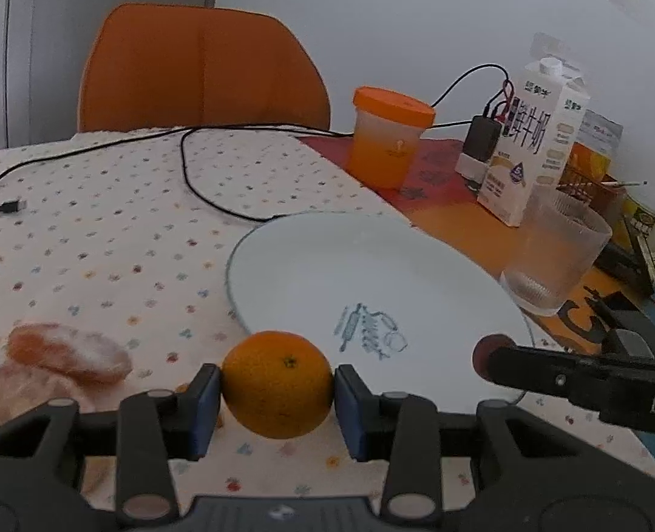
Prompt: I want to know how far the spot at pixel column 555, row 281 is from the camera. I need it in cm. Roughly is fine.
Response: 37 cm.

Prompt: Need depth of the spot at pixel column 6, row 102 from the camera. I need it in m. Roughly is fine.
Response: 1.23 m.

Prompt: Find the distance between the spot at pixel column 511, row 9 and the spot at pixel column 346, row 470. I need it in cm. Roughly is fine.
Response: 91 cm.

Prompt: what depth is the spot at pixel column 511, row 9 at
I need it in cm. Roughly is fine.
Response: 76 cm.

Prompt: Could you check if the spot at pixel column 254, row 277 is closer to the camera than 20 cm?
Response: No.

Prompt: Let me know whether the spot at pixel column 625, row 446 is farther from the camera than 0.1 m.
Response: Yes.

